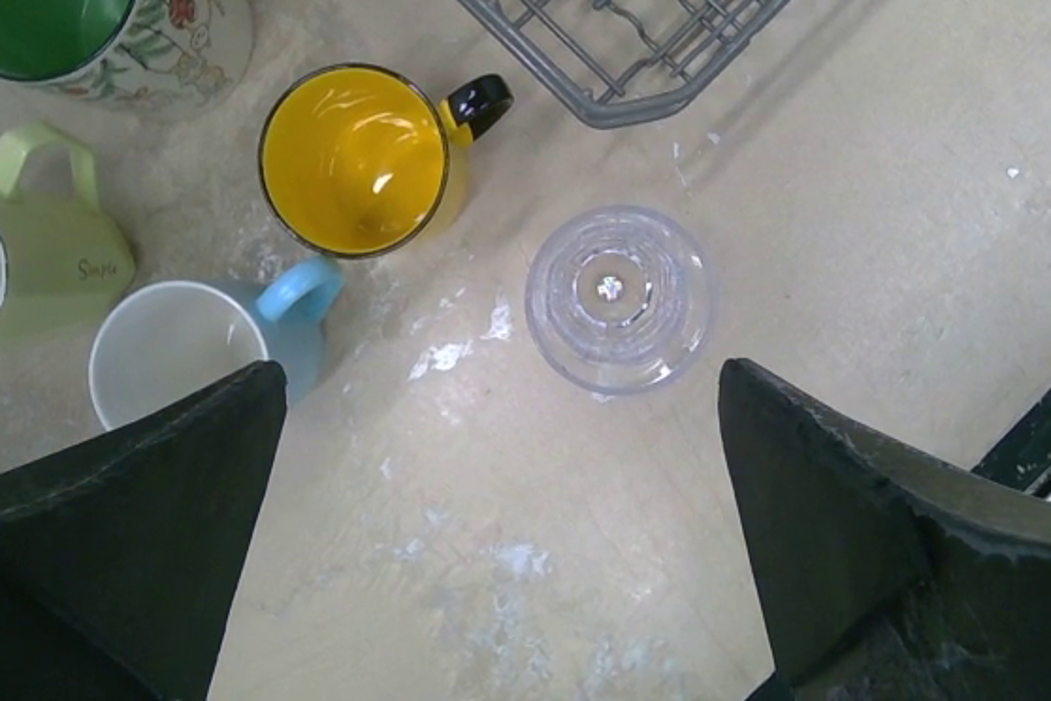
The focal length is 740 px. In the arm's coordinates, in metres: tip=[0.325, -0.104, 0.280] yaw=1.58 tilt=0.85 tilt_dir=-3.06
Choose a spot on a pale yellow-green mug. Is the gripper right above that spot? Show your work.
Pale yellow-green mug: at (23, 262)
Going straight down, the gripper lands at: (558, 307)
Error right in the picture ≈ -0.232 m
Error up in the picture ≈ 0.024 m
Picture right, in the arm's axes = (cos(yaw), sin(yaw)) = (cos(1.58), sin(1.58)) = (-0.009, 1.000)
Picture up, in the arm's axes = (-sin(yaw), cos(yaw)) = (-1.000, -0.009)
Move = error right × picture right + error up × picture up = -0.232 × (-0.009, 1.000) + 0.024 × (-1.000, -0.009) = (-0.022, -0.232) m
New position = tip + move = (0.325, -0.104) + (-0.022, -0.232) = (0.303, -0.336) m
Length of the move = √((-0.022)² + (-0.232)²) = 0.233 m
Lined up (within 0.02 m)? 0.233 ≥ 0.02, so no
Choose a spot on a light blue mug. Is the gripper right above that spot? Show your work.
Light blue mug: at (177, 334)
Going straight down, the gripper lands at: (558, 307)
Error right in the picture ≈ -0.192 m
Error up in the picture ≈ -0.012 m
Picture right, in the arm's axes = (cos(yaw), sin(yaw)) = (cos(1.58), sin(1.58)) = (-0.009, 1.000)
Picture up, in the arm's axes = (-sin(yaw), cos(yaw)) = (-1.000, -0.009)
Move = error right × picture right + error up × picture up = -0.192 × (-0.009, 1.000) + (-0.012) × (-1.000, -0.009) = (0.014, -0.192) m
New position = tip + move = (0.325, -0.104) + (0.014, -0.192) = (0.339, -0.296) m
Length of the move = √(0.014² + (-0.192)²) = 0.193 m
Lined up (within 0.02 m)? 0.193 ≥ 0.02, so no
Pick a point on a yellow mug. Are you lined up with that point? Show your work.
Yellow mug: at (362, 155)
Going straight down, the gripper lands at: (558, 307)
Error right in the picture ≈ -0.109 m
Error up in the picture ≈ 0.085 m
Picture right, in the arm's axes = (cos(yaw), sin(yaw)) = (cos(1.58), sin(1.58)) = (-0.009, 1.000)
Picture up, in the arm's axes = (-sin(yaw), cos(yaw)) = (-1.000, -0.009)
Move = error right × picture right + error up × picture up = -0.109 × (-0.009, 1.000) + 0.085 × (-1.000, -0.009) = (-0.084, -0.110) m
New position = tip + move = (0.325, -0.104) + (-0.084, -0.110) = (0.241, -0.214) m
Length of the move = √((-0.084)² + (-0.110)²) = 0.138 m
Lined up (within 0.02 m)? 0.138 ≥ 0.02, so no
